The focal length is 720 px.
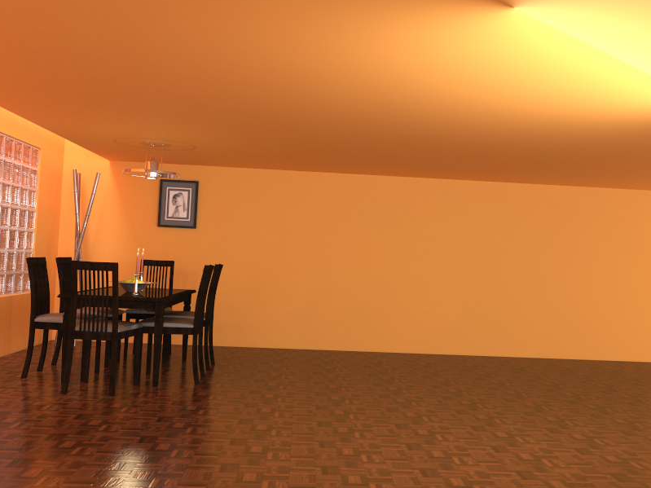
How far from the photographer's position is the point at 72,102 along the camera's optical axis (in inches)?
166

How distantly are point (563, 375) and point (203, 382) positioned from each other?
9.83 ft

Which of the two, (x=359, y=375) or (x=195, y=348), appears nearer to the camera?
(x=195, y=348)

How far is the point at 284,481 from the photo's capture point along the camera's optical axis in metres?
2.89

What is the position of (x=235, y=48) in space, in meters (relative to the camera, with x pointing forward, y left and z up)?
(2.91, 0.36, 0.79)

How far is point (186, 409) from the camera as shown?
13.5ft

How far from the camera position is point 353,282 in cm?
701

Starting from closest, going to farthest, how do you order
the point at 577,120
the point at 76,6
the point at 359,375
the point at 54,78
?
the point at 76,6 → the point at 54,78 → the point at 577,120 → the point at 359,375

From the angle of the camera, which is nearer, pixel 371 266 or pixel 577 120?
pixel 577 120

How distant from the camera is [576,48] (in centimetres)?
265

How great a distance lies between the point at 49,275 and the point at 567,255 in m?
4.94

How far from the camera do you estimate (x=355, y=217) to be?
7016mm

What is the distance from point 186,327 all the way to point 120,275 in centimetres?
227

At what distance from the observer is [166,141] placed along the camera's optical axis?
18.1 ft

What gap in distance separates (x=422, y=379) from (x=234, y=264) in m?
2.34

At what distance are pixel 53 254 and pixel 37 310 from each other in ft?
6.34

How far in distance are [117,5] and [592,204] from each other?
226 inches

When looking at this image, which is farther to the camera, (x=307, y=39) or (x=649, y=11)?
(x=307, y=39)

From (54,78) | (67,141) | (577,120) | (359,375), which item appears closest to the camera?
(54,78)

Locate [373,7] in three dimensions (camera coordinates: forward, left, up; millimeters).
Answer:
(2348, -158, 774)

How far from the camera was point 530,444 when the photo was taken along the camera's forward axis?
11.8ft

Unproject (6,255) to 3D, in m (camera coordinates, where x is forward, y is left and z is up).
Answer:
(5.78, 2.49, -0.09)

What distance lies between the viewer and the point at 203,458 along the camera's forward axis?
317 centimetres
